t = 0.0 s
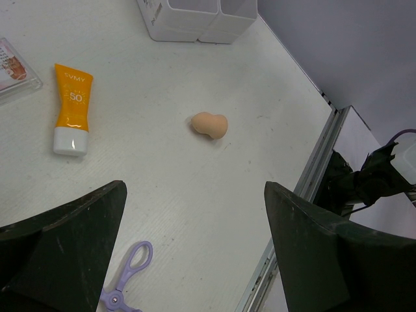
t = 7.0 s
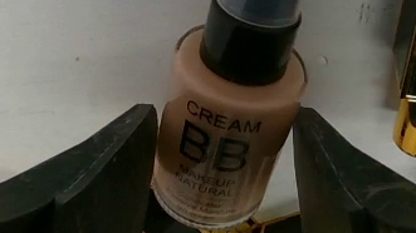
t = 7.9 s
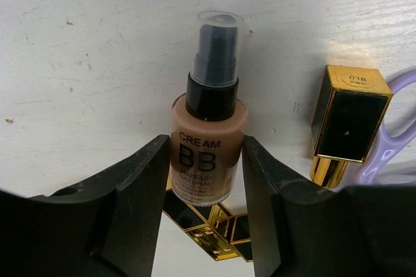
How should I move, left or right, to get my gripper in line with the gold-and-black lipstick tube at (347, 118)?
Should be right.
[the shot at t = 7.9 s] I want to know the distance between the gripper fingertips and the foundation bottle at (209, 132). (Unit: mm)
About 33 mm straight-line.
